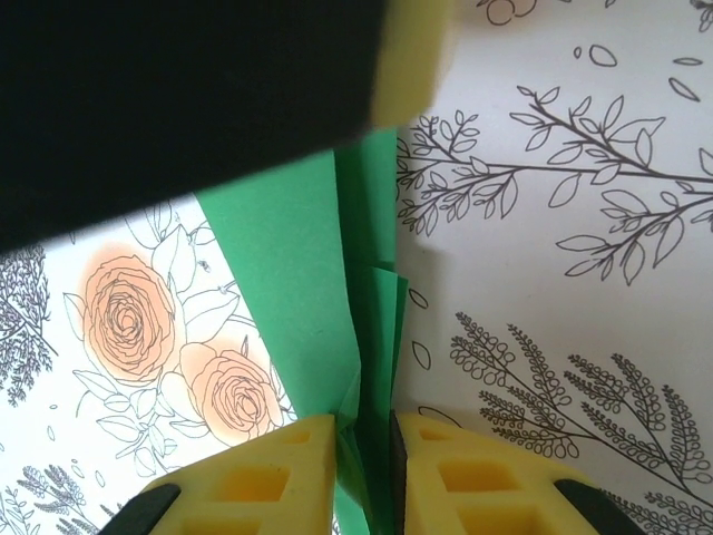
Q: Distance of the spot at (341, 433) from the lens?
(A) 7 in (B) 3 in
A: B
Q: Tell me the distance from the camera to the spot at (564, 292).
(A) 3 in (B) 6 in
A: A
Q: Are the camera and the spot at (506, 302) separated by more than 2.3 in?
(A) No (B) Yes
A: B
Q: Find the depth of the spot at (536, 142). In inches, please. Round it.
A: 3 in
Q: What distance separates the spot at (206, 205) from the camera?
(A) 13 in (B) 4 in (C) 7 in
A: B
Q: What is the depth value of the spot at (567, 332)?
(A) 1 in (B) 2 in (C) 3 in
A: C
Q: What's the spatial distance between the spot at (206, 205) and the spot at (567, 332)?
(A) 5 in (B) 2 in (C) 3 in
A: C
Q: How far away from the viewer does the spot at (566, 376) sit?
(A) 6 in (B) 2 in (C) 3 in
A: C
